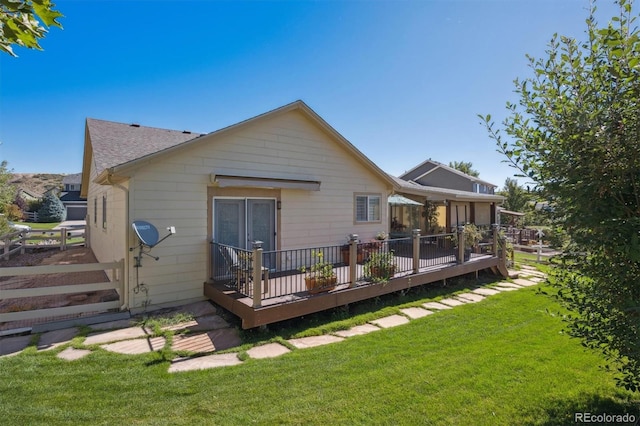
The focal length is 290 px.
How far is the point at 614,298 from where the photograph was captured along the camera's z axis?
2.76m

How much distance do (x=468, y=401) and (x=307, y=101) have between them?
804 cm

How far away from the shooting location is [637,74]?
2350mm

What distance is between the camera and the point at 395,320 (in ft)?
21.3

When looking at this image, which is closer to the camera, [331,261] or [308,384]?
[308,384]

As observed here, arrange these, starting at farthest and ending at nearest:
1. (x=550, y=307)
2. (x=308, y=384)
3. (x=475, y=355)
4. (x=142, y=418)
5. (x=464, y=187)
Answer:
(x=464, y=187) → (x=550, y=307) → (x=475, y=355) → (x=308, y=384) → (x=142, y=418)

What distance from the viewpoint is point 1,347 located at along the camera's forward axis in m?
4.80

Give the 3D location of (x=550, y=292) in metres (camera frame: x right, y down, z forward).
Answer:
(7.21, 2.49, 9.06)

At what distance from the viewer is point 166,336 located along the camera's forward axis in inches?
210

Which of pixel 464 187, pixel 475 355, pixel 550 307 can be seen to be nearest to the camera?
pixel 475 355

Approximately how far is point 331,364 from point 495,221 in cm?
1930

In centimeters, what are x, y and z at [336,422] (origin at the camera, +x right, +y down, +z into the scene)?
(17, 222, 307)

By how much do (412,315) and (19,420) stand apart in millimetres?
6551

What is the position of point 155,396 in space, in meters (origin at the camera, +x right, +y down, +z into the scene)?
(-2.03, 2.27, 3.58)

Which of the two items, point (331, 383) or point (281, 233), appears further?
point (281, 233)

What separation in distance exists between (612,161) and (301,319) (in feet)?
18.3

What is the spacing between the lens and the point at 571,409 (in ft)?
10.6

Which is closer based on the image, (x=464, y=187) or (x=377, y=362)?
(x=377, y=362)

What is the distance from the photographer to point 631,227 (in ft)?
7.80

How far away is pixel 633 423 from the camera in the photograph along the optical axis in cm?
287

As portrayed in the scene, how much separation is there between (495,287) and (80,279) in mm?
13286

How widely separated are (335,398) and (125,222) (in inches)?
228

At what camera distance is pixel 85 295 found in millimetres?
7590
